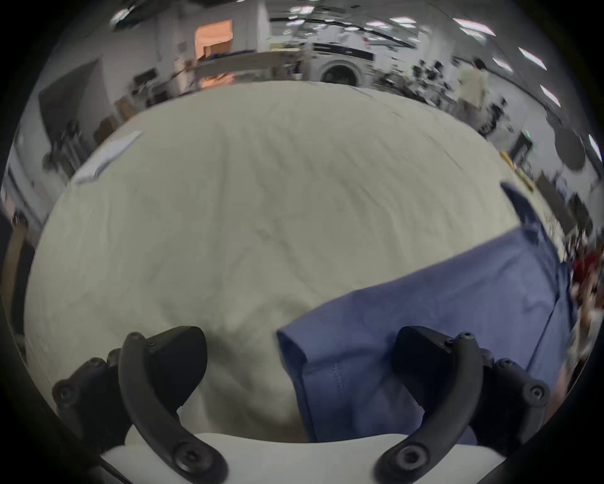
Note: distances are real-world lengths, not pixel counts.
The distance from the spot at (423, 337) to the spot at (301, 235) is 90 millimeters.
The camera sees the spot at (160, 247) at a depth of 100 millimeters.
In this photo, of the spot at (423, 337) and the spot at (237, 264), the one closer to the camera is the spot at (423, 337).
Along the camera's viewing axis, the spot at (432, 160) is 189 millimeters out.
